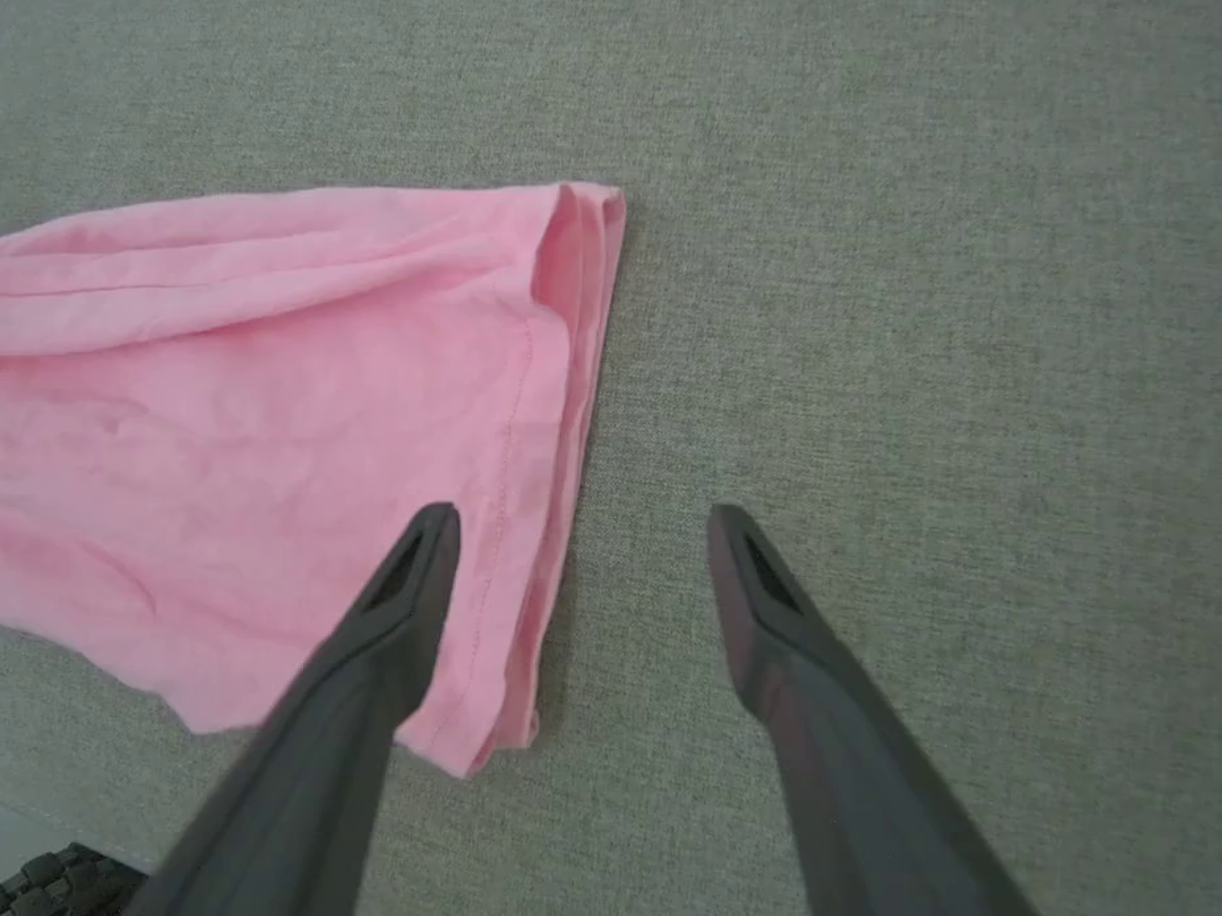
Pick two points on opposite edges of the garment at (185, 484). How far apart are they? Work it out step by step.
True span ≈ 16.8 cm
Edges: (185, 200), (185, 724)
Apparent span = 724 - 200 = 524 px
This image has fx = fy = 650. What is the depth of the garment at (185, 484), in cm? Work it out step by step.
Depth = focal length · true span / apparent span = 650 · 16.8 / 524 = 20.8 cm
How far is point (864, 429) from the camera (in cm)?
17.3
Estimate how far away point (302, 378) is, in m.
0.201
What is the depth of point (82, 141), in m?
0.259
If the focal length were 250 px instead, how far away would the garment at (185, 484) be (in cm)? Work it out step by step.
Depth = focal length · true span / apparent span = 250 · 16.8 / 524 = 8.0 cm
